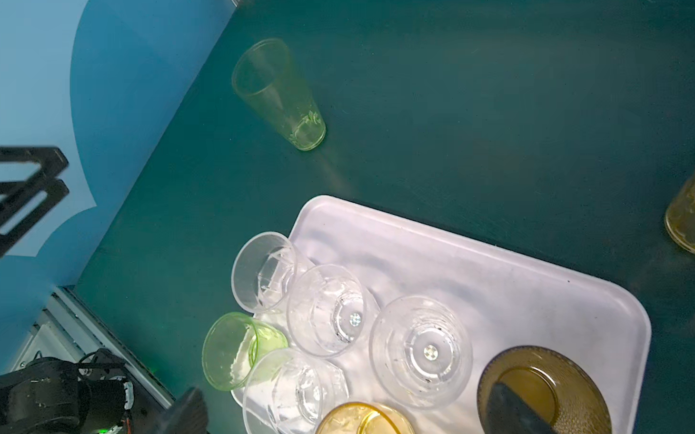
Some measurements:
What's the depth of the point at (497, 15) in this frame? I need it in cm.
about 47.5 cm
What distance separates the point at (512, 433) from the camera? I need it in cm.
about 8.2 cm
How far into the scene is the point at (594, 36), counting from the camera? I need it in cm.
about 40.9 cm
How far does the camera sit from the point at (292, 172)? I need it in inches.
about 19.9 in
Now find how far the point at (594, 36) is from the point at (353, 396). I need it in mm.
about 492 mm
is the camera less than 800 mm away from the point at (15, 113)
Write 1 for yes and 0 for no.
1
